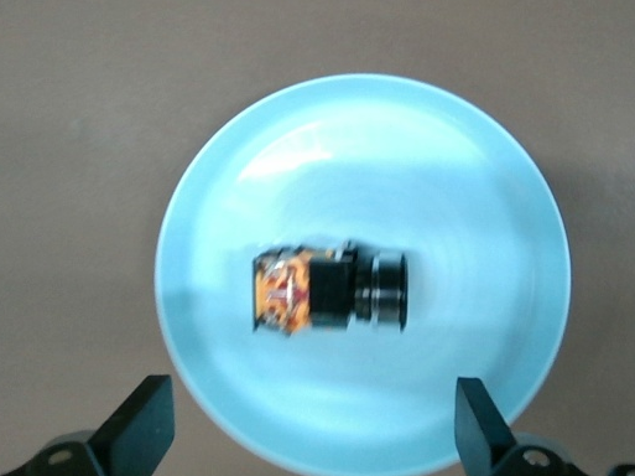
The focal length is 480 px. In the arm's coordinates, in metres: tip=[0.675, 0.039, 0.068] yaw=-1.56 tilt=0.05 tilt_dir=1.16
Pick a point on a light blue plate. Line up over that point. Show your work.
Light blue plate: at (385, 161)
Going straight down, the gripper lands at: (329, 342)
Gap right in the picture ≈ 0.028 m
Gap up in the picture ≈ 0.086 m
Picture right, in the arm's axes = (cos(yaw), sin(yaw)) = (cos(-1.56), sin(-1.56)) = (0.011, -1.000)
Picture up, in the arm's axes = (-sin(yaw), cos(yaw)) = (1.000, 0.011)
Move = gap right · picture right + gap up · picture up = 0.028 · (0.011, -1.000) + 0.086 · (1.000, 0.011) = (0.086, -0.027) m
Goal = tip + move = (0.675, 0.039) + (0.086, -0.027) = (0.761, 0.012) m
Distance to move = √(0.086² + (-0.027)²) = 0.090 m
Lined up before moving (within 0.02 m)? 0.090 ≥ 0.02, so no
